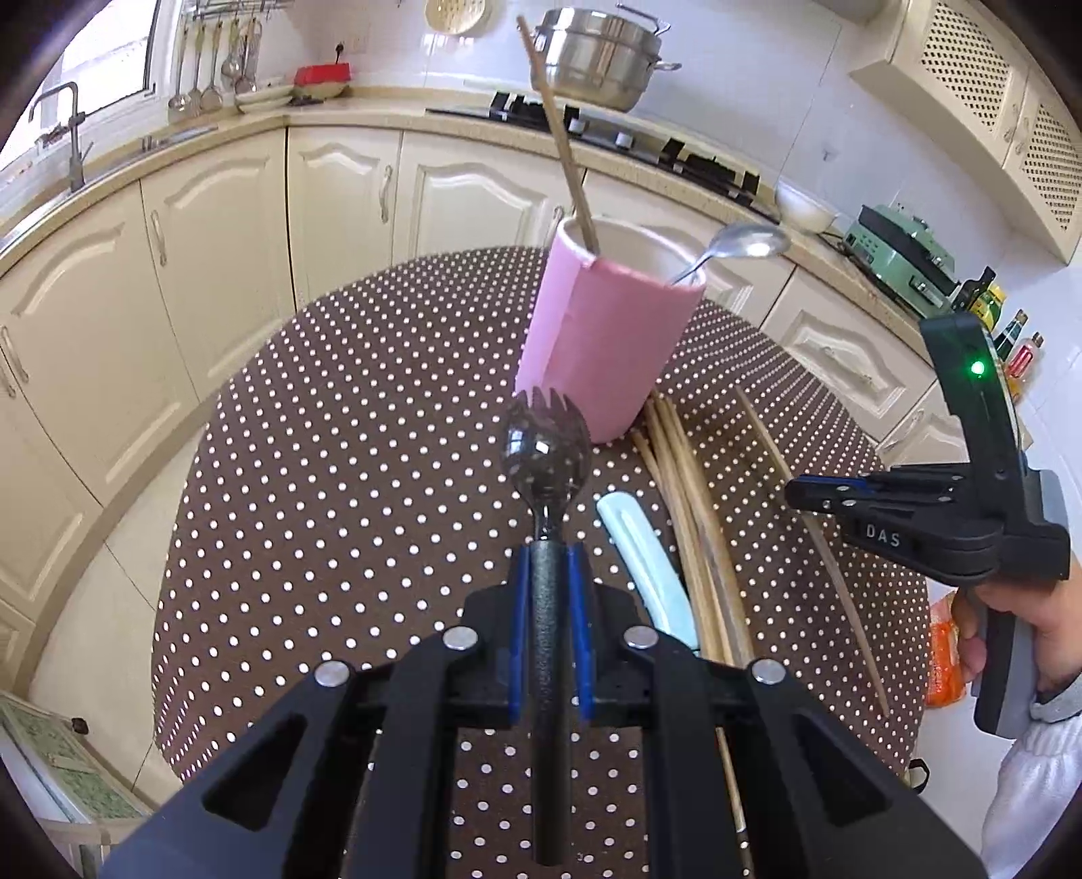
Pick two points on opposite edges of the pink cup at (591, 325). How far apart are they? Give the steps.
Real span ≈ 7.3 cm
Opposite edges: (534, 310), (674, 349)
Span in the image = √((674 - 534)² + (349 - 310)²) = 145 px
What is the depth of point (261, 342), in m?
1.01
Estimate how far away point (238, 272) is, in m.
0.79
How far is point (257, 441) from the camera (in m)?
0.18
